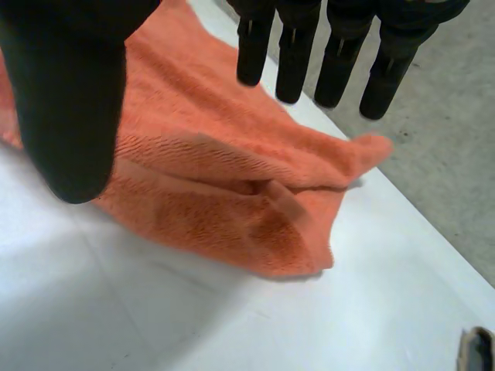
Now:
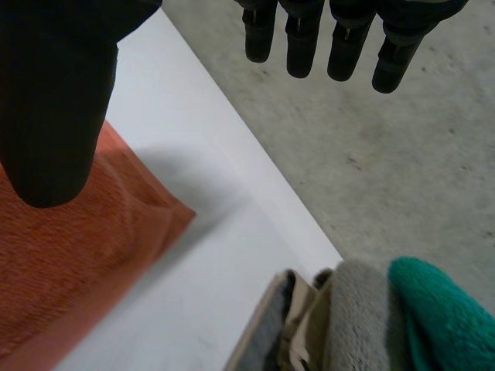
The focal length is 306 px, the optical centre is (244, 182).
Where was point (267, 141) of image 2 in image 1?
[414, 196]
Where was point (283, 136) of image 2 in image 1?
[431, 190]
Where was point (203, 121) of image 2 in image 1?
[363, 189]
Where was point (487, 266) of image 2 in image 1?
out of view
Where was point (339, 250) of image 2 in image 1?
out of view
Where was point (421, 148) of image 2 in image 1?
out of view
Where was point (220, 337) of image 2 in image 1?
out of view
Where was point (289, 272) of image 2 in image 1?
[479, 330]
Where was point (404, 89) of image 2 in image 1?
out of view
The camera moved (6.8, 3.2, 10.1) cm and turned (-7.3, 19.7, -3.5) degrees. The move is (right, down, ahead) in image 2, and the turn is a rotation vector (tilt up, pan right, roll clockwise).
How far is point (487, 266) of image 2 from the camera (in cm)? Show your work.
Match in image 1: out of view, so can't triangulate
Estimated depth ≈ 47.6 cm
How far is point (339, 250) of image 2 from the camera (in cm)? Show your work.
Match in image 1: out of view, so can't triangulate
Estimated depth ≈ 54.9 cm
